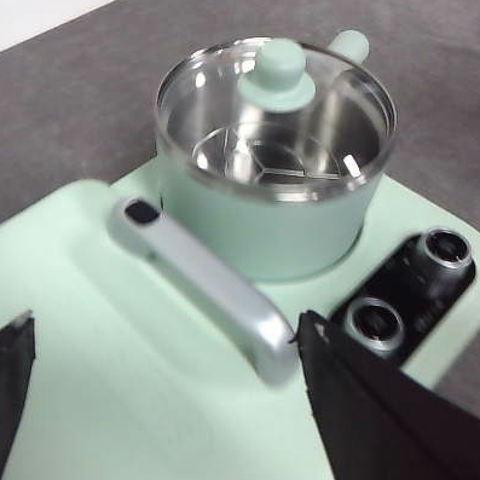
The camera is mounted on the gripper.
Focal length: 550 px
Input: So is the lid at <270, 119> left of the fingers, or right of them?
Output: right
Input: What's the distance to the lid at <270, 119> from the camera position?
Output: 35.5 cm
